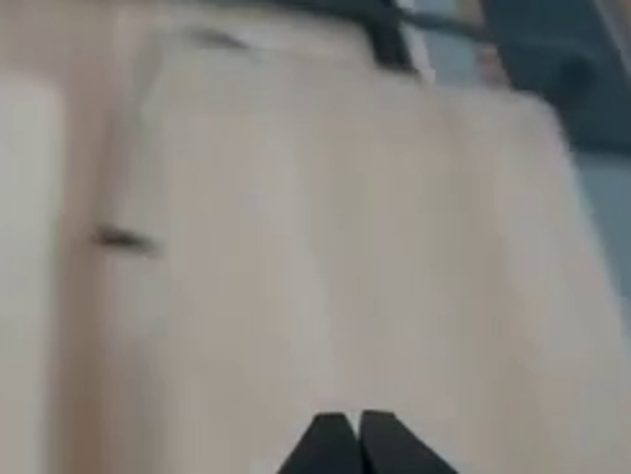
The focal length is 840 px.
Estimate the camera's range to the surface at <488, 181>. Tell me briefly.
Close to 0.366 metres.
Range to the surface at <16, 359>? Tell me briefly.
0.399 metres or so.
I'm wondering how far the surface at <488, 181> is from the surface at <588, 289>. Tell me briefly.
Just about 0.062 metres.
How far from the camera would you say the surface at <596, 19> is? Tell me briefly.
The surface at <596, 19> sits about 2.281 metres away.
